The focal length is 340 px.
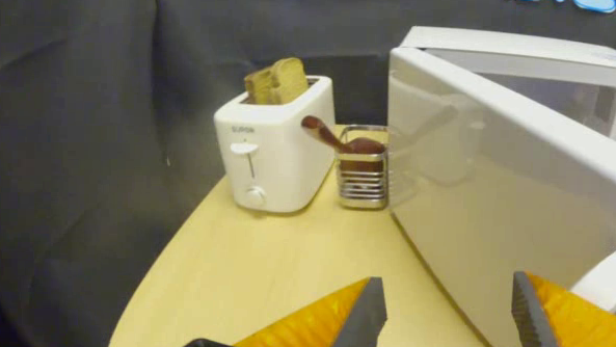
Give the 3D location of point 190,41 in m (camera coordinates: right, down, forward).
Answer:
(-0.334, -0.349, 0.756)

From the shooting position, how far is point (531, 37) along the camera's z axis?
1.471 feet

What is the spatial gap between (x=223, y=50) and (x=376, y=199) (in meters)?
0.570

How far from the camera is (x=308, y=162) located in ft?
1.651

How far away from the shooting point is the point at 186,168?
0.952 metres

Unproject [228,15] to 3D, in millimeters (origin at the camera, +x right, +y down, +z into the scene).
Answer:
(-234, -409, 719)

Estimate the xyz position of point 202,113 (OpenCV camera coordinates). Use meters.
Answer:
(-0.296, -0.164, 0.852)

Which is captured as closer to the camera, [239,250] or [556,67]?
[556,67]

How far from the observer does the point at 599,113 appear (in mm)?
321

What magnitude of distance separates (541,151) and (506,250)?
0.090m

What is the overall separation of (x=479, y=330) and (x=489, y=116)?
0.254m

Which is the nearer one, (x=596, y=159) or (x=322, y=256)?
(x=596, y=159)

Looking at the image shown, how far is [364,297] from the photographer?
133 millimetres

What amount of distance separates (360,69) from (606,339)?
768mm

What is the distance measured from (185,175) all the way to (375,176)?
2.268ft

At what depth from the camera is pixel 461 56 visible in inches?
12.51

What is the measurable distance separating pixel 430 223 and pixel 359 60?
1.805 ft

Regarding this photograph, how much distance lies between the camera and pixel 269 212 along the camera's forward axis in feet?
1.685

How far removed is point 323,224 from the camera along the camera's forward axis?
0.476 m

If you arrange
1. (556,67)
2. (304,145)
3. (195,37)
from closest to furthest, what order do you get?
(556,67) < (304,145) < (195,37)

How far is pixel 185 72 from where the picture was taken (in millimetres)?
799

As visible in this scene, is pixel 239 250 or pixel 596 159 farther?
pixel 239 250

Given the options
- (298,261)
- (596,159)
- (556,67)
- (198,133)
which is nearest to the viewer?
(596,159)
